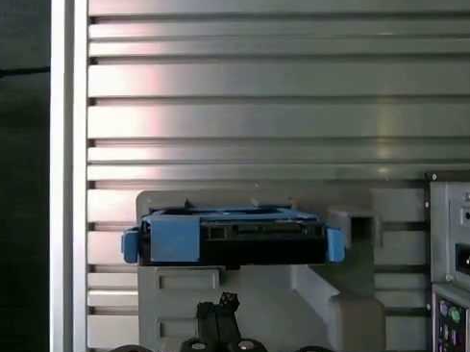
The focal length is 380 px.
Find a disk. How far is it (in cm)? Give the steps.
Position in the image: (232, 235)
Endpoints: (124, 233), (343, 238)
Apparent span = √((343 − 124)² + (238 − 233)²) = 219 px
True span ≈ 11.2 cm
Depth = focal length × true span / apparent span = 380 × 11.2 / 219 = 19.4 cm
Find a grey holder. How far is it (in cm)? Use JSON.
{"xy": [172, 305], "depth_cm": 34.8}
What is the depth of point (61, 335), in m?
0.36
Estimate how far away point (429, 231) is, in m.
0.35
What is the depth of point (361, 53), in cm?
35.7
